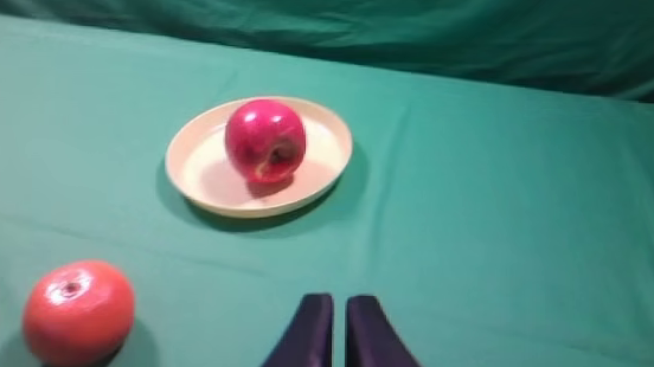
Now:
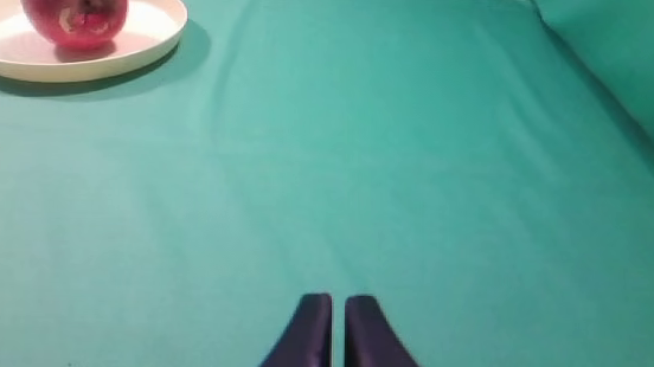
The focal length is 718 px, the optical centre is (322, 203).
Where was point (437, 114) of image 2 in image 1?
[574, 265]
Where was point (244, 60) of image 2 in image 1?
[400, 194]
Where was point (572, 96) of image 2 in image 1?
out of view
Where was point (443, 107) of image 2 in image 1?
[580, 256]
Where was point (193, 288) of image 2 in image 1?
out of view
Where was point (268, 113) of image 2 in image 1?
[419, 257]
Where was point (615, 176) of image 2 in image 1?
out of view
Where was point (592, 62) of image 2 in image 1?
out of view
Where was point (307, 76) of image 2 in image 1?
[455, 214]
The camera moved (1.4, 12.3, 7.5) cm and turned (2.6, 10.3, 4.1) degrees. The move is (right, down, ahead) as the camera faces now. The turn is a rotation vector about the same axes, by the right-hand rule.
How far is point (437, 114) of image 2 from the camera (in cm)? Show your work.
Match in image 1: (574, 265)
Lens distortion: small
Corrected for the turn = (574, 265) rotated by (-2.6, -10.3, -4.1) degrees = (442, 282)
Disparity in y = 282 − 114 = 168 px
Pixels from centre = 282 − 203 = 79 px
Depth = (focal length × move down − pixels from centre × move ahead) / disparity = (718 × 12.3 − 79 × 7.5) / 168 = (8831.4 − 592.5) / 168 = 8238.9 / 168 = 49.0 cm
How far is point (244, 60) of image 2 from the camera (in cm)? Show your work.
Match in image 1: (400, 194)
Lens distortion: small
Corrected for the turn = (400, 194) rotated by (-2.6, -10.3, -4.1) degrees = (271, 226)
Disparity in y = 226 − 60 = 166 px
Pixels from centre = 226 − 203 = 23 px
Depth = (focal length × move down − pixels from centre × move ahead) / disparity = (718 × 12.3 − 23 × 7.5) / 166 = (8831.4 − 172.5) / 166 = 8658.9 / 166 = 52.2 cm
